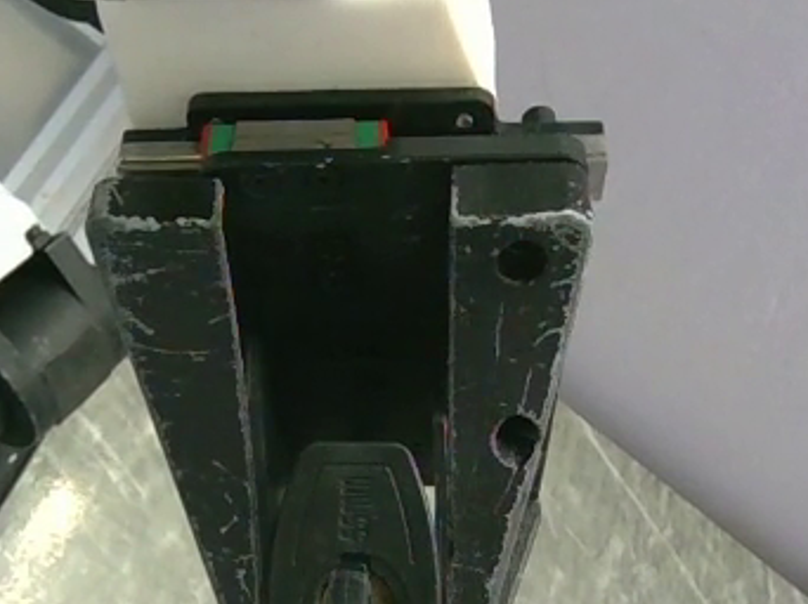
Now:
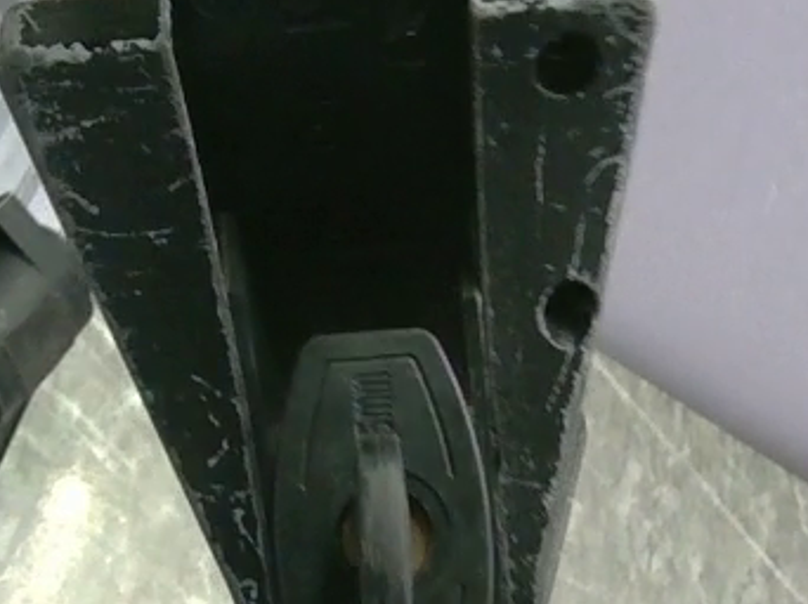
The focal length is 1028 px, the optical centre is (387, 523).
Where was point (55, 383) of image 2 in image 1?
[83, 408]
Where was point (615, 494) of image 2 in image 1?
[596, 567]
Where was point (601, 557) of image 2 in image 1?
out of view
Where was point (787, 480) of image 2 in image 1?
[762, 570]
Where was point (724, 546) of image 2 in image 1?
out of view
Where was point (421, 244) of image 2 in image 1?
moved
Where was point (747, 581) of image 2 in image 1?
out of view
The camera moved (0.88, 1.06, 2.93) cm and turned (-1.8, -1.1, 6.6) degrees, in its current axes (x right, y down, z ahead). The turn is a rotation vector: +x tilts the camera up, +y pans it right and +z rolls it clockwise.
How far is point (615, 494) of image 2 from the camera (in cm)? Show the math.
In image 1: (596, 567)
Lens distortion: small
With the camera's turn undone = (596, 567) rotated by (1.8, 1.1, -6.6) degrees = (618, 509)
Parallax in y = 509 - 494 = 15 px
Pixels from centre = 509 - 523 = -14 px
Depth = (focal length * move down - pixels from centre * move ahead) / parallax = (1028 * 1.06 - (-14) * 2.93) / 15 = (1089.68 - (-41.02)) / 15 = 1130.7 / 15 = 75.4 cm
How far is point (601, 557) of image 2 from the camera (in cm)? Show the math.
In image 1: out of view, so can't triangulate
Depth ≈ 72.4 cm
